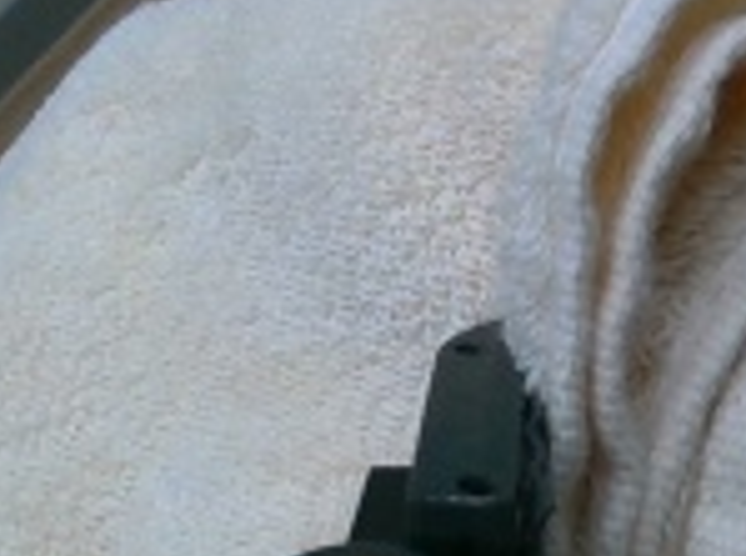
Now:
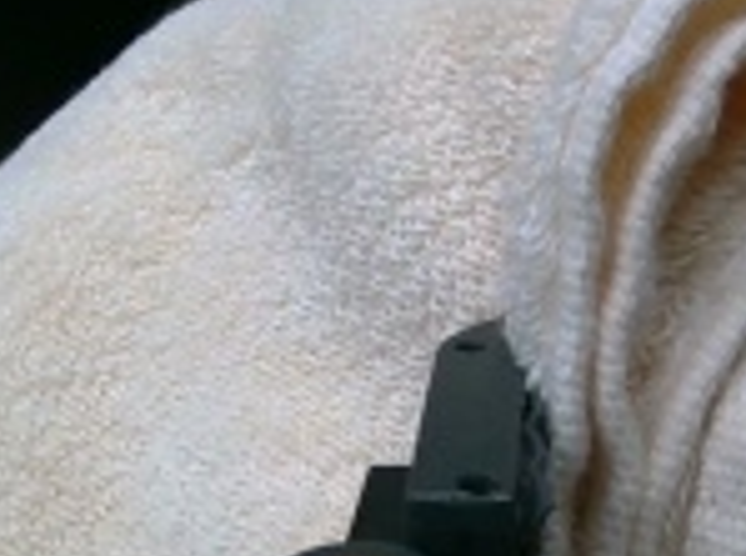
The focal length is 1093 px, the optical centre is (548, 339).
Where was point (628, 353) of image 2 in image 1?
moved
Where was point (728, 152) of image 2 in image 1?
moved
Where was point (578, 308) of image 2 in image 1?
moved
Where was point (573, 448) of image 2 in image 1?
moved
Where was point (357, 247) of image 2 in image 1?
moved
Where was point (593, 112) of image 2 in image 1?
moved
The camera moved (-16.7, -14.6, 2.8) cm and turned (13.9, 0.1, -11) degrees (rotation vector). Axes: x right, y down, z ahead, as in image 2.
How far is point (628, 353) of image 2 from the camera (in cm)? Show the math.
Same point in image 1: it moved, so can't triangulate
Depth by eye ≈ 8.6 cm
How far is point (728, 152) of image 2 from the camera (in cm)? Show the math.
Same point in image 1: it moved, so can't triangulate
Depth by eye ≈ 8.9 cm
